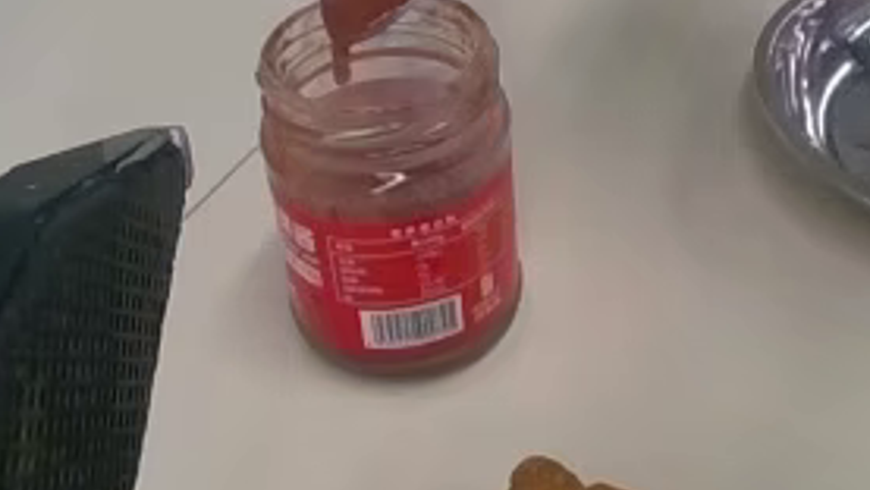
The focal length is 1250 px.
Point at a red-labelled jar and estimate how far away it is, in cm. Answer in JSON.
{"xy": [391, 164], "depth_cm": 27.0}
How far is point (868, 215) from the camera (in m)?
0.339
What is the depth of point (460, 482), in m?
0.271
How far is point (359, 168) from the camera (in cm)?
27.0
